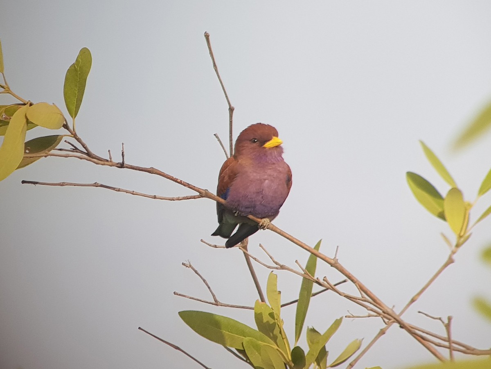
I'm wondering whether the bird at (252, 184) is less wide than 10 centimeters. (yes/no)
No
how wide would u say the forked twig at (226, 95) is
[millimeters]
7 millimeters wide.
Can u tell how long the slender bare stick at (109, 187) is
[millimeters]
268 millimeters or so.
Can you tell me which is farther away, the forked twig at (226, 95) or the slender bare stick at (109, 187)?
It would be the forked twig.
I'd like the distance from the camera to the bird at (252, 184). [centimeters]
125.4 centimeters.
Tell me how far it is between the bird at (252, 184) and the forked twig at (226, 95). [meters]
Around 0.175 meters, point to point.
